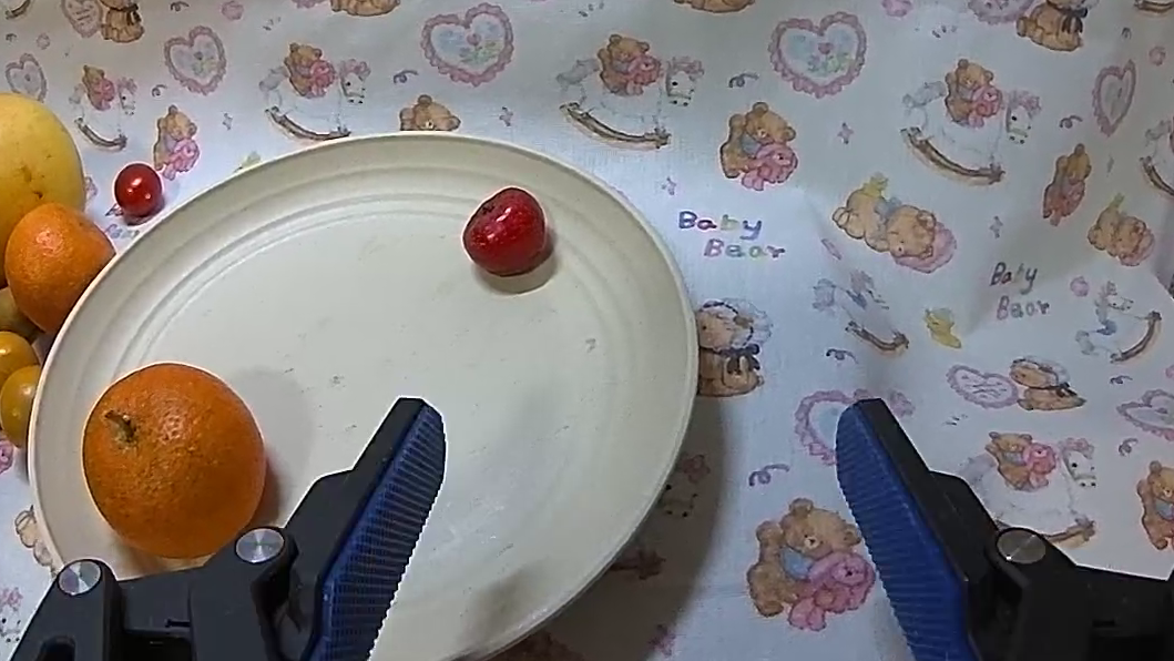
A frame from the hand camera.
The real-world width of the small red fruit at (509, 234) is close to 2.6 centimetres.
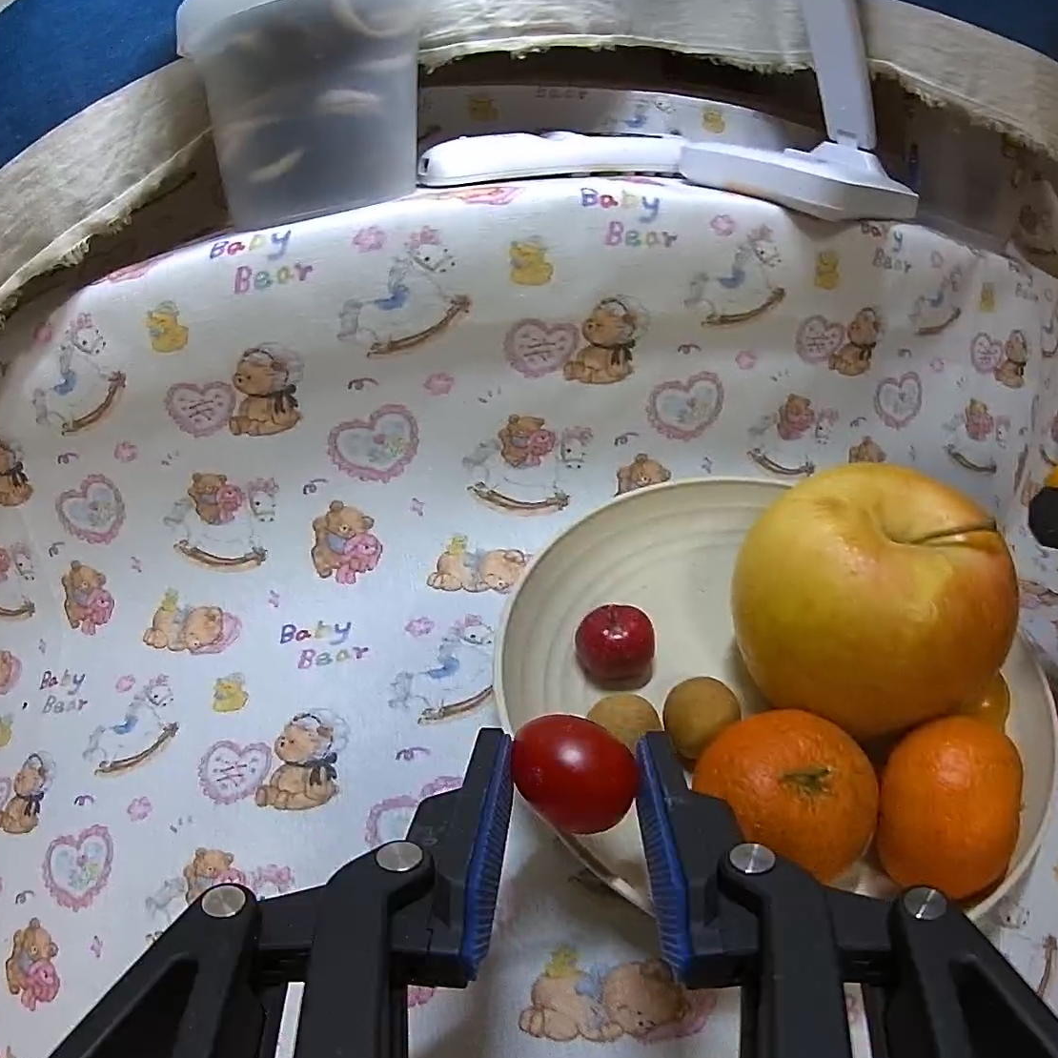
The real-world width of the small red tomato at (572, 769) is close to 2.7 centimetres.
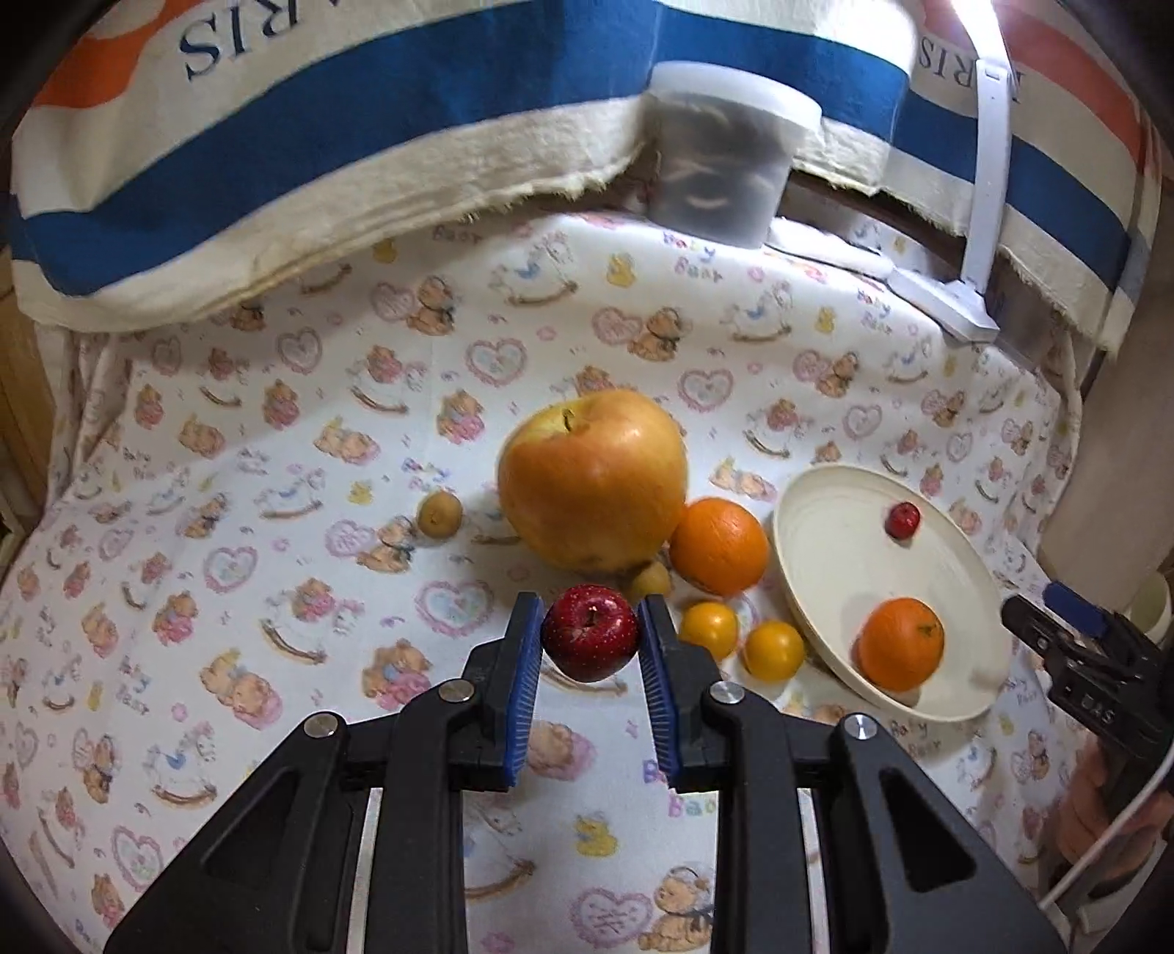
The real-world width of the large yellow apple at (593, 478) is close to 7.9 centimetres.
